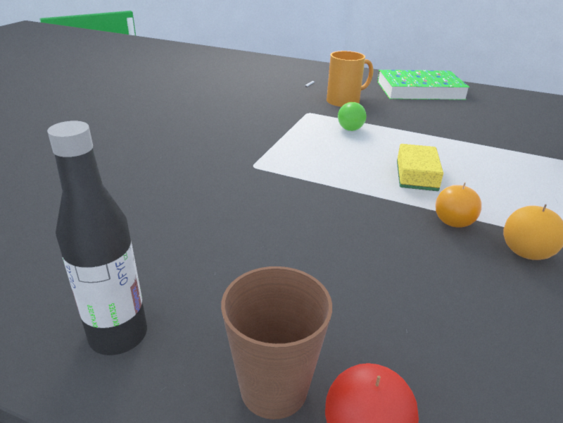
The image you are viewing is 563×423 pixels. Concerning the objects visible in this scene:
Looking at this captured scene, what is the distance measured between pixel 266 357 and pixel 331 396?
7.1 cm

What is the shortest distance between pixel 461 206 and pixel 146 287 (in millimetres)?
426

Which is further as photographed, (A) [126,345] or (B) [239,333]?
(A) [126,345]

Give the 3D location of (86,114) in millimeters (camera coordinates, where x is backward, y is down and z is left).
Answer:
(-970, -203, 408)

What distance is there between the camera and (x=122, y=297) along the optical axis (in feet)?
1.421

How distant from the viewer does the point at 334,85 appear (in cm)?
103.3

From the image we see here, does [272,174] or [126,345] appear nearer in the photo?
[126,345]

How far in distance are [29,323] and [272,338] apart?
0.872 feet

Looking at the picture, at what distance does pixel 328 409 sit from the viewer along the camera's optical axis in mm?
374

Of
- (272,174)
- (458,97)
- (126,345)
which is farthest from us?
(458,97)

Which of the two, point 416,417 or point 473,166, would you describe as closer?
point 416,417

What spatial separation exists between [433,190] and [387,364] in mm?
368

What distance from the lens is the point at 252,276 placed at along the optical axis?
1.334 feet

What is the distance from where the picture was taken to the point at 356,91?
1037 mm

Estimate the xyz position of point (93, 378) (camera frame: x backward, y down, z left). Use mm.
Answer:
(-441, 159, 179)

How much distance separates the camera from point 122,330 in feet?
1.481

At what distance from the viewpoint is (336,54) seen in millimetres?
1050

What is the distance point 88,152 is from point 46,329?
231mm

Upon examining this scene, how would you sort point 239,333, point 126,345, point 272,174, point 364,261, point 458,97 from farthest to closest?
point 458,97 → point 272,174 → point 364,261 → point 126,345 → point 239,333

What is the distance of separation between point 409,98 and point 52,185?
79.8 cm

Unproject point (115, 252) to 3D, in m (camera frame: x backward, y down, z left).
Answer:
(-0.406, 0.035, 0.145)

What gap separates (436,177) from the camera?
2.413ft

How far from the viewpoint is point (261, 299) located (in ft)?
1.386
